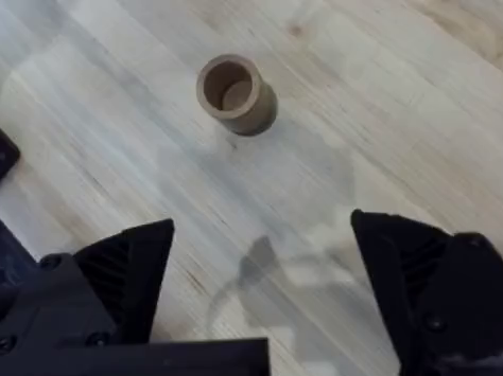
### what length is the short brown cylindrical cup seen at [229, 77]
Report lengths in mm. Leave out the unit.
84

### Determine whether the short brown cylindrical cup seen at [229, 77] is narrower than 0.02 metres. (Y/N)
N.

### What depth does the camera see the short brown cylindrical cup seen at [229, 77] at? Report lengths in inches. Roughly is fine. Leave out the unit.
14

